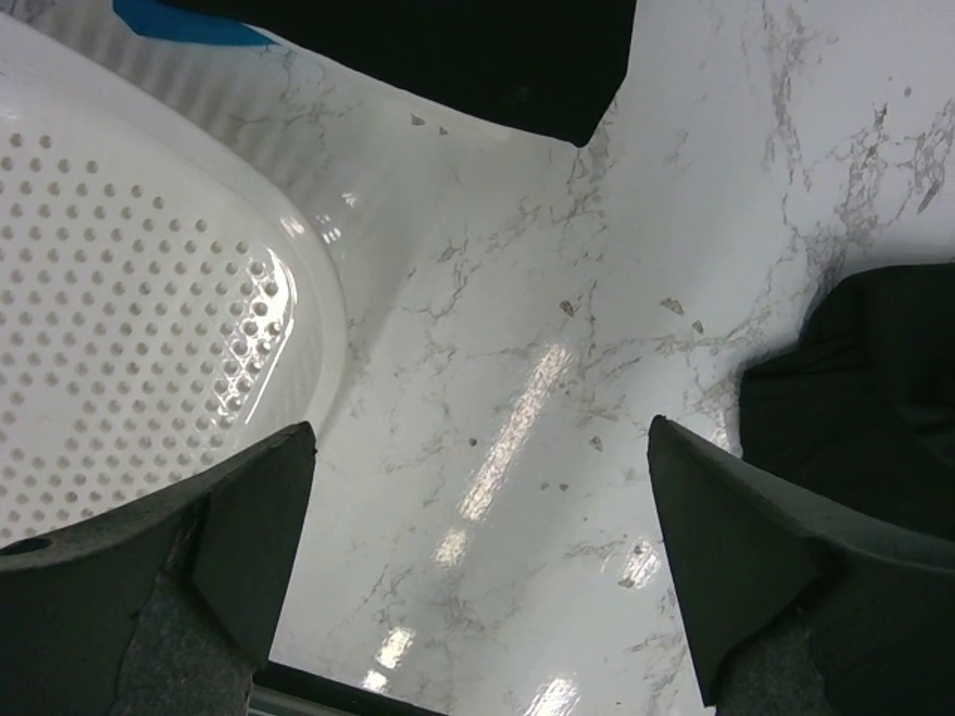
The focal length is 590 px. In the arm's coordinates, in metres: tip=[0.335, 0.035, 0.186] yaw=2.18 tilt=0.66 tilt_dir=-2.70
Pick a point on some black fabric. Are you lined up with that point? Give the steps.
Black fabric: pixel (531, 66)
Where the gripper would land if lowered straight down: (440, 321)
Gap right in the picture ≈ 0.034 m
Gap up in the picture ≈ 0.113 m
Picture right, in the arm's axes = (cos(yaw), sin(yaw)) = (cos(2.18), sin(2.18)) = (-0.572, 0.820)
Picture up, in the arm's axes = (-sin(yaw), cos(yaw)) = (-0.820, -0.572)
Move = gap right * picture right + gap up * picture up = 0.034 * (-0.572, 0.820) + 0.113 * (-0.820, -0.572) = (-0.112, -0.037) m
Target = tip + move = (0.335, 0.035) + (-0.112, -0.037) = (0.223, -0.002) m
Length of the move = sqrt((-0.112)^2 + (-0.037)^2) = 0.118 m
Lined up (within 0.02 m)? 0.118 >= 0.02, so no
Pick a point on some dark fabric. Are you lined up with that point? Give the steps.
Dark fabric: pixel (846, 416)
Where the gripper would land if lowered straight down: (440, 321)
Gap right in the picture ≈ 0.227 m
Gap up in the picture ≈ -0.054 m
Picture right, in the arm's axes = (cos(yaw), sin(yaw)) = (cos(2.18), sin(2.18)) = (-0.572, 0.820)
Picture up, in the arm's axes = (-sin(yaw), cos(yaw)) = (-0.820, -0.572)
Move = gap right * picture right + gap up * picture up = 0.227 * (-0.572, 0.820) + (-0.054) * (-0.820, -0.572) = (-0.086, 0.217) m
Target = tip + move = (0.335, 0.035) + (-0.086, 0.217) = (0.249, 0.252) m
Length of the move = sqrt((-0.086)^2 + 0.217^2) = 0.233 m
Lined up (within 0.02 m)? 0.233 >= 0.02, so no
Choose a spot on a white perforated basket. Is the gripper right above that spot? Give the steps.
White perforated basket: pixel (173, 316)
Where the gripper would land if lowered straight down: (440, 321)
Gap right in the picture ≈ -0.136 m
Gap up in the picture ≈ 0.007 m
Picture right, in the arm's axes = (cos(yaw), sin(yaw)) = (cos(2.18), sin(2.18)) = (-0.572, 0.820)
Picture up, in the arm's axes = (-sin(yaw), cos(yaw)) = (-0.820, -0.572)
Move = gap right * picture right + gap up * picture up = -0.136 * (-0.572, 0.820) + 0.007 * (-0.820, -0.572) = (0.072, -0.116) m
Target = tip + move = (0.335, 0.035) + (0.072, -0.116) = (0.407, -0.081) m
Length of the move = sqrt(0.072^2 + (-0.116)^2) = 0.137 m
Lined up (within 0.02 m)? 0.137 >= 0.02, so no
